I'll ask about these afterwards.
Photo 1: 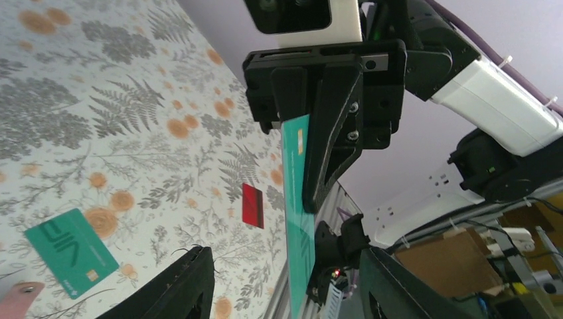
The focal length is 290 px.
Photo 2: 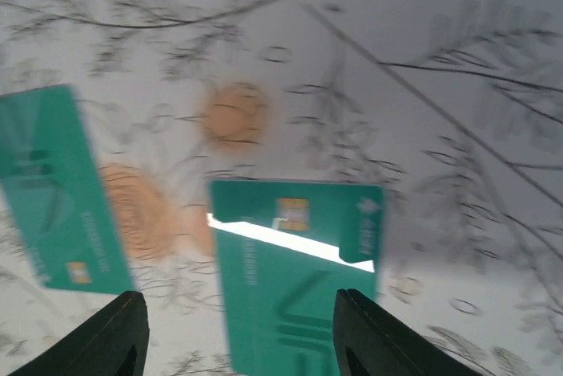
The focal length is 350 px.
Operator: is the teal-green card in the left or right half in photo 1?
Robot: Left.
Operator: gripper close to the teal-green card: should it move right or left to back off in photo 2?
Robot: Right.
